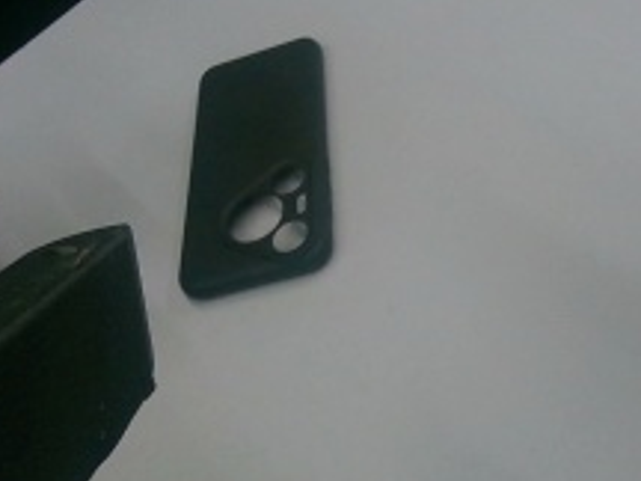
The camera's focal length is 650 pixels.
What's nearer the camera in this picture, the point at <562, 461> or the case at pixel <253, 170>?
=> point at <562, 461>
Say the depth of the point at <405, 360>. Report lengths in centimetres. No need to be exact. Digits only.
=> 26
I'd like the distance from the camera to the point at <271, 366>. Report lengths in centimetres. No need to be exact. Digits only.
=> 28
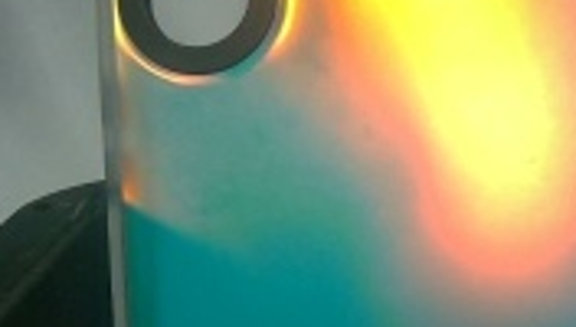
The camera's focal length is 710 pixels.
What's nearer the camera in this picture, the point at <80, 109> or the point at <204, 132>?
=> point at <204, 132>
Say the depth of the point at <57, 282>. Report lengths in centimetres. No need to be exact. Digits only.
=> 7
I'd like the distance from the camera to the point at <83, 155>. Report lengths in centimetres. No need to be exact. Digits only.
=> 22
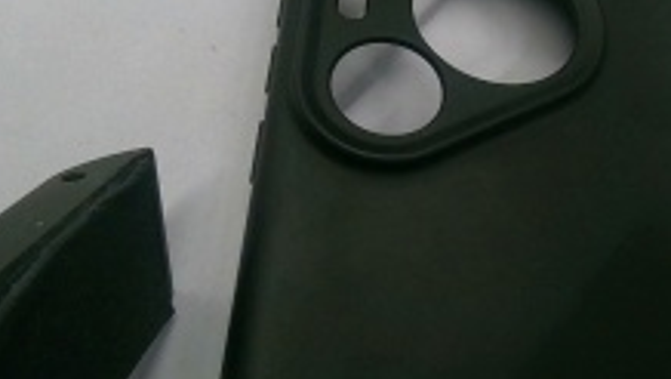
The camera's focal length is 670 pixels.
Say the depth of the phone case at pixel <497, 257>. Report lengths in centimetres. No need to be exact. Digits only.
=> 9
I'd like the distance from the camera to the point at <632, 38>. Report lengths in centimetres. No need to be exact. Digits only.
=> 11
